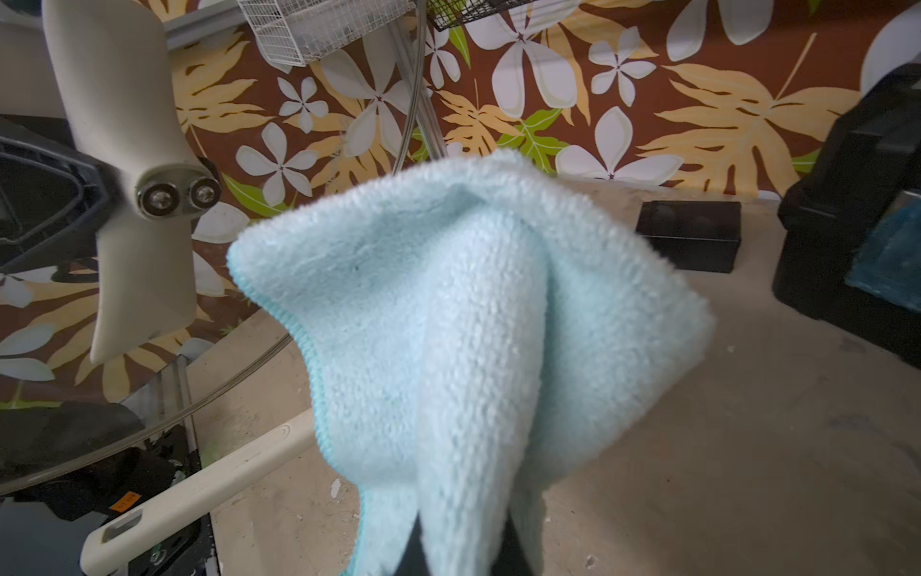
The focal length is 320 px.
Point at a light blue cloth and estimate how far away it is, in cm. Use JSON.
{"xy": [494, 329], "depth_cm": 6.5}
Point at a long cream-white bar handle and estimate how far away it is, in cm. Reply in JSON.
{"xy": [123, 538], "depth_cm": 24.2}
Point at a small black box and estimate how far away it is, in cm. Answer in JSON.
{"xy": [692, 231], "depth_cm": 36.8}
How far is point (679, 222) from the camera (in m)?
0.382
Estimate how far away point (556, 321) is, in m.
0.072
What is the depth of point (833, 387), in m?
0.268
